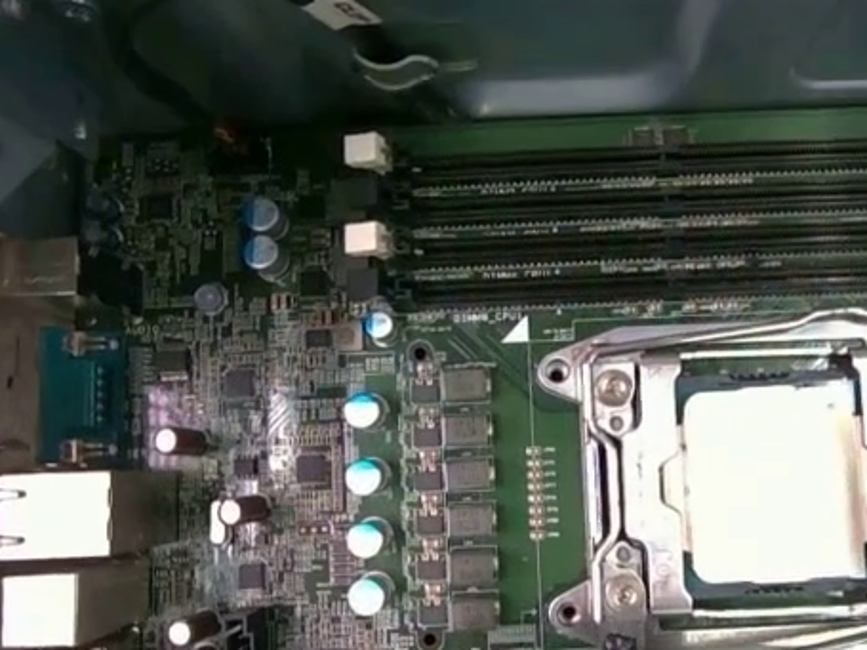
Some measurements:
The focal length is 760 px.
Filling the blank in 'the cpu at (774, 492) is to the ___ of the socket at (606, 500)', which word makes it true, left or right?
right
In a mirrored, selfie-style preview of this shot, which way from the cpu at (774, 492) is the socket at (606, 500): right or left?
right
